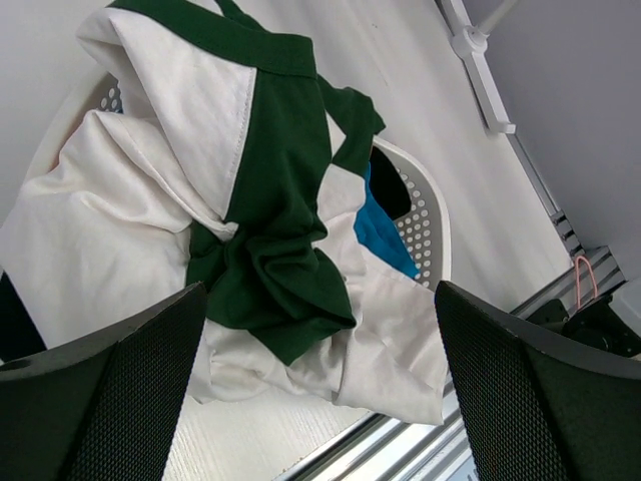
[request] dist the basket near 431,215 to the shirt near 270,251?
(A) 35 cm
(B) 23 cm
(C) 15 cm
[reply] (B) 23 cm
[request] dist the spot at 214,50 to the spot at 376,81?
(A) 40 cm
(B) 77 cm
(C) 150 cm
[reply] (A) 40 cm
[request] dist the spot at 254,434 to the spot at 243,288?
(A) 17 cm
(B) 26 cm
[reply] (A) 17 cm
